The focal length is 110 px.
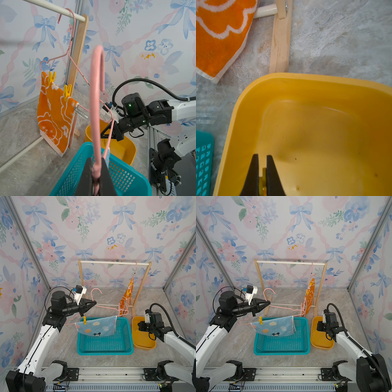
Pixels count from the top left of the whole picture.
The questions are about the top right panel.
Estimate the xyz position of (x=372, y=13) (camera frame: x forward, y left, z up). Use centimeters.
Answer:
(19.1, -10.9, 11.4)

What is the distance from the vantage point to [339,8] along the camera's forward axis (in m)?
0.197

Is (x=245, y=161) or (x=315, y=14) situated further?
(x=315, y=14)

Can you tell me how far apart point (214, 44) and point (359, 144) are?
0.221 metres

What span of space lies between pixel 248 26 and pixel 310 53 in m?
0.112

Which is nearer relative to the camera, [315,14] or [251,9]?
[251,9]

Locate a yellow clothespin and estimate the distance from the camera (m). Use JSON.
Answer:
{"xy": [263, 178], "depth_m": 0.069}

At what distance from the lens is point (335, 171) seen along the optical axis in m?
0.154

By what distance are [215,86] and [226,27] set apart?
110mm

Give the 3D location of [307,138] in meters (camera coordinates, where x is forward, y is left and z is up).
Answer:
(0.162, -0.016, -0.053)

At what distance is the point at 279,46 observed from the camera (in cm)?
18.1

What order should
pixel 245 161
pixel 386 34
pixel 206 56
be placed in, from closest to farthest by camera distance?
pixel 206 56, pixel 245 161, pixel 386 34

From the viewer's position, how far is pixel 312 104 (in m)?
0.169

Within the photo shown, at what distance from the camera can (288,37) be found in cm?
18.5

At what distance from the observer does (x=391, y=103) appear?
0.107m

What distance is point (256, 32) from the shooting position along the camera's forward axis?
7.99 inches

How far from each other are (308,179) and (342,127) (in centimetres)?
7.8

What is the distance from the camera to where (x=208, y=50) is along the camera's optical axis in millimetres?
125

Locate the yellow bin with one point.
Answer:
(321, 88)
